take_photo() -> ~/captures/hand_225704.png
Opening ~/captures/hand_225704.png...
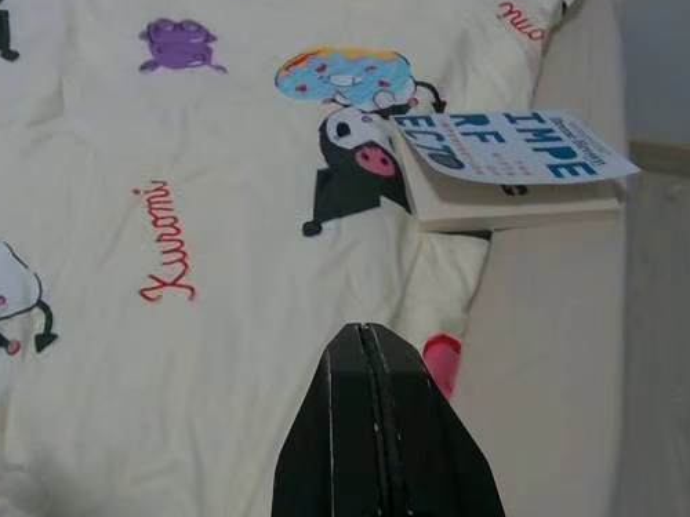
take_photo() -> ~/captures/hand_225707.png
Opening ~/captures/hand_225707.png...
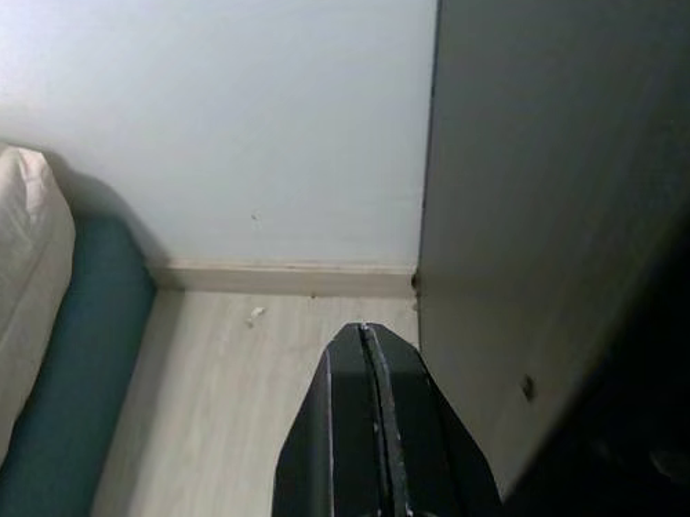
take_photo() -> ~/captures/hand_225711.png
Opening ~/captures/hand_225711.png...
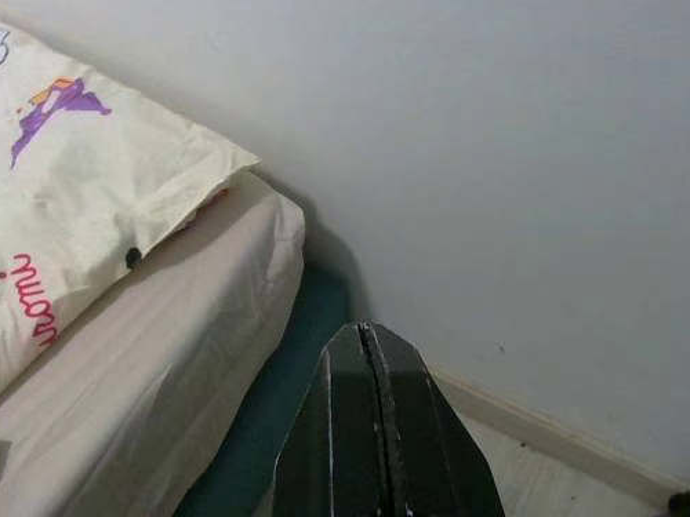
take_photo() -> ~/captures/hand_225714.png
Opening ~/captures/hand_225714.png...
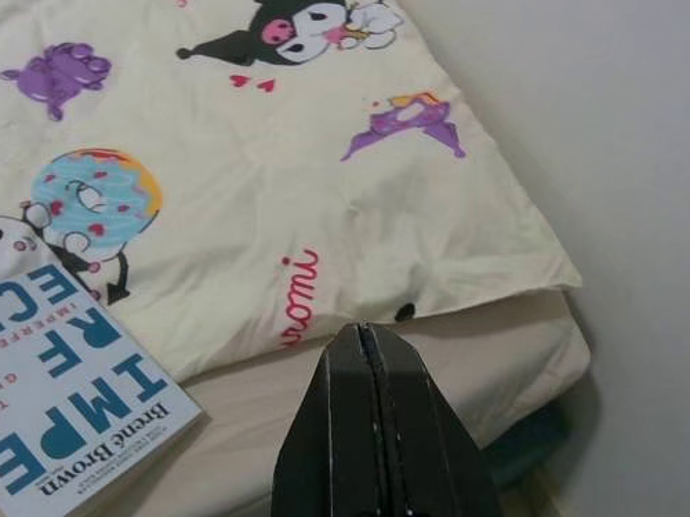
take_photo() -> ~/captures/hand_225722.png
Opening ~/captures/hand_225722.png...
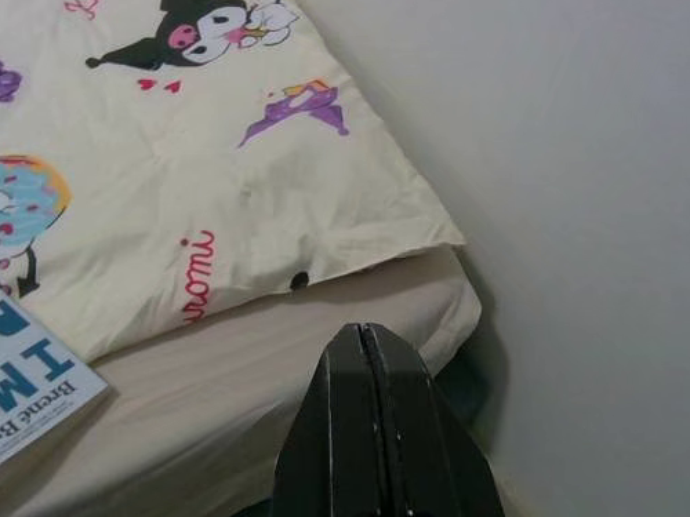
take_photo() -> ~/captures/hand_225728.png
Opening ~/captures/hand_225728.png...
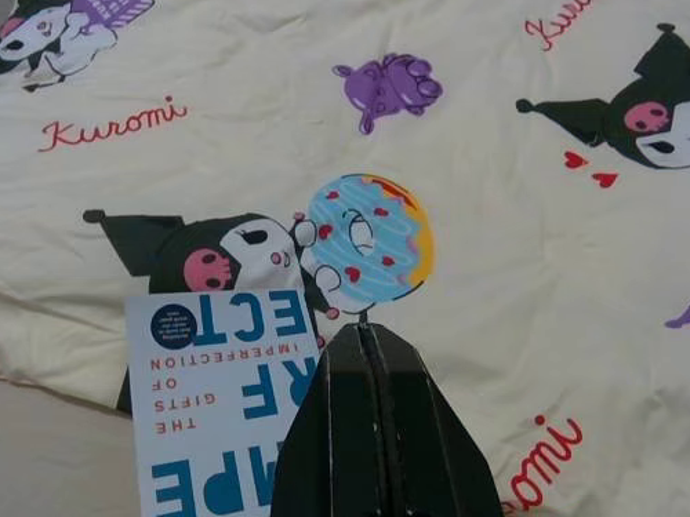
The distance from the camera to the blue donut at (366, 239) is 49 cm.
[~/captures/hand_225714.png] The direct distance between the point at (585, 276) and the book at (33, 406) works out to 52 cm.
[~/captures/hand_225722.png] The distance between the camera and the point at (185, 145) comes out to 63 cm.
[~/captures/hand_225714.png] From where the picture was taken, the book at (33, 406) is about 41 cm away.
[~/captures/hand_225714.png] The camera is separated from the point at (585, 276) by 60 cm.
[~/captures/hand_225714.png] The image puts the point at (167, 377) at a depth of 46 cm.
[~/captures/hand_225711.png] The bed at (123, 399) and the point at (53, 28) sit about 50 cm from each other.
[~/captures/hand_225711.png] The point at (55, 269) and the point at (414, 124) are 36 cm apart.
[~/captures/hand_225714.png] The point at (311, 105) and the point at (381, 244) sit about 20 cm from each other.
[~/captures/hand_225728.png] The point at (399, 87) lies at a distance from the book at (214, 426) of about 39 cm.
